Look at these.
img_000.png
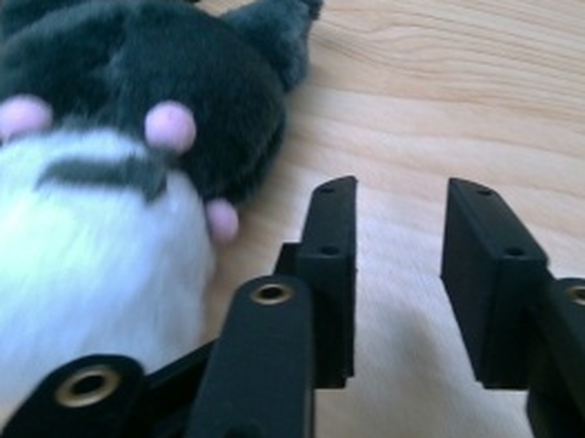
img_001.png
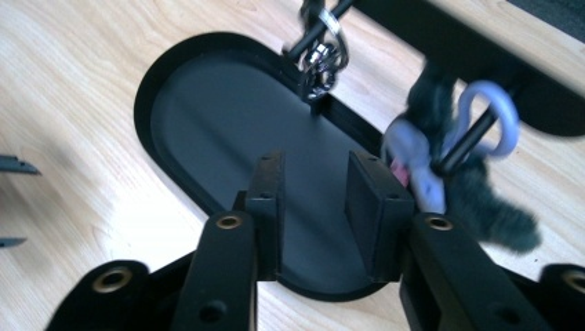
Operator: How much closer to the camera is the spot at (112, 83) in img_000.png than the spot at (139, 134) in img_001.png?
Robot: 0.180 m
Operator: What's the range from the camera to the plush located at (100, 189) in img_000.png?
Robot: 0.089 m
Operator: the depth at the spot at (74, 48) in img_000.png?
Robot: 0.112 m
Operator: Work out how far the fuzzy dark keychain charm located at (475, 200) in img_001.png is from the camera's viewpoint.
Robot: 0.140 m
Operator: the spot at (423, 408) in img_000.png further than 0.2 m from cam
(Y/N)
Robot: N
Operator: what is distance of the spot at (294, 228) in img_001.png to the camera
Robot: 0.275 m
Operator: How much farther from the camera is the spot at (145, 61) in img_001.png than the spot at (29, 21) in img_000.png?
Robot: 0.208 m
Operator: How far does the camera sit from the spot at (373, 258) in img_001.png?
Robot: 0.082 m
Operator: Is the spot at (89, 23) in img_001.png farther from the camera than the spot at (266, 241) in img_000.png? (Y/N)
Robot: Y
